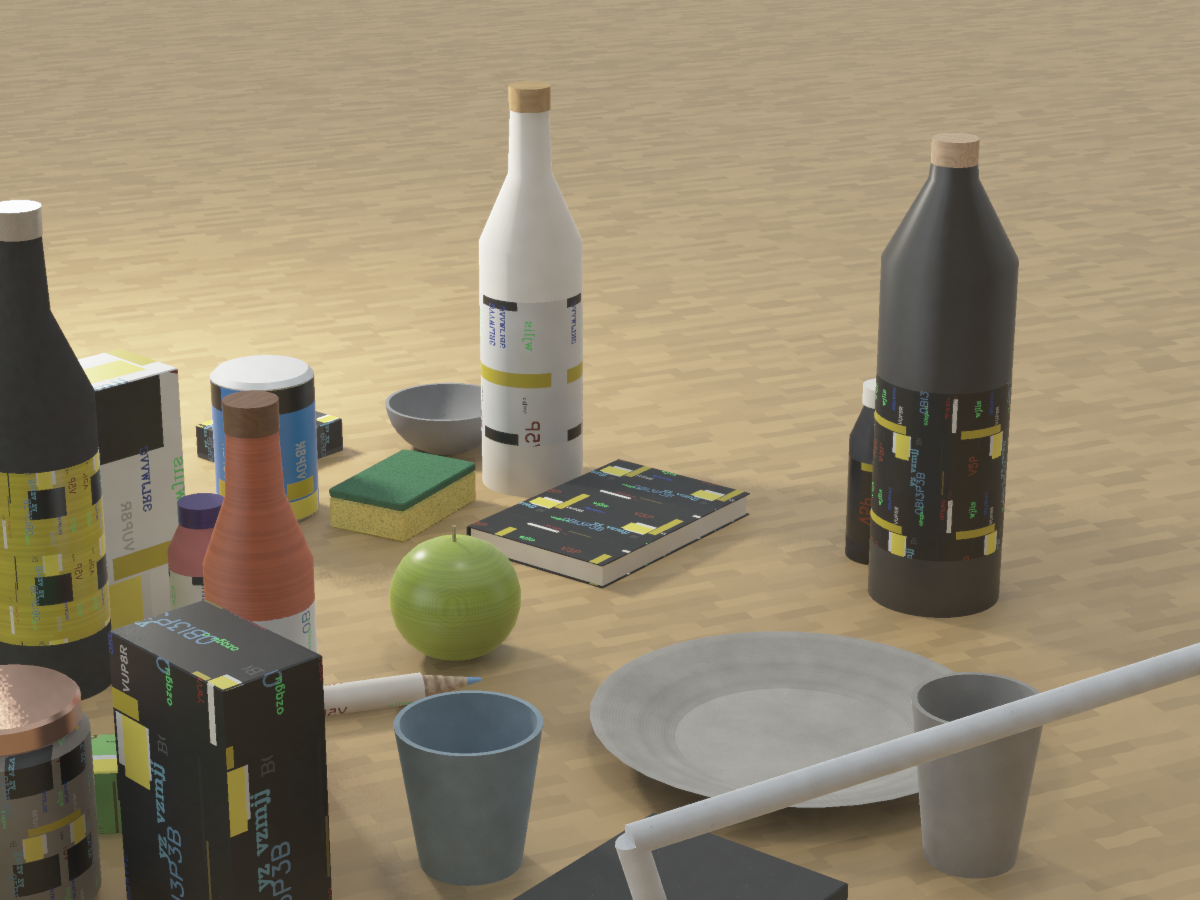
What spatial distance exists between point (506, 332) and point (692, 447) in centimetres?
21.7

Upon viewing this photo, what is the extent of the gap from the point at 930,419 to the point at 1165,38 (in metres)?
2.25

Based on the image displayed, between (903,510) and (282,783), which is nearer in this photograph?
(282,783)

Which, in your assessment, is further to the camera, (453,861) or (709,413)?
(709,413)

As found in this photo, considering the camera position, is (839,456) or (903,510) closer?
(903,510)

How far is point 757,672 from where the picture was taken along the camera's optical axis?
4.988ft

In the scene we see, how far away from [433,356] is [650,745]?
2.632 ft

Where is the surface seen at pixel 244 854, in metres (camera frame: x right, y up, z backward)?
(-0.172, -0.195, -1.192)

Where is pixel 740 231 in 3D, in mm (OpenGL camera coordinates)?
(147, 228, -2576)

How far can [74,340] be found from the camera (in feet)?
7.24

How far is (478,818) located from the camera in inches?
50.04

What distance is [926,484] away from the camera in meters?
1.59

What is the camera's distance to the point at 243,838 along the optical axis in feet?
3.90

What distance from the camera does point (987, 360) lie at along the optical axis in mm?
1569

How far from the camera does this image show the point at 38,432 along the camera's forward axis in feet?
4.72

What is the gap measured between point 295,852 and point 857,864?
0.30 meters

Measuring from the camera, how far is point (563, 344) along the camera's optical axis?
5.917 ft
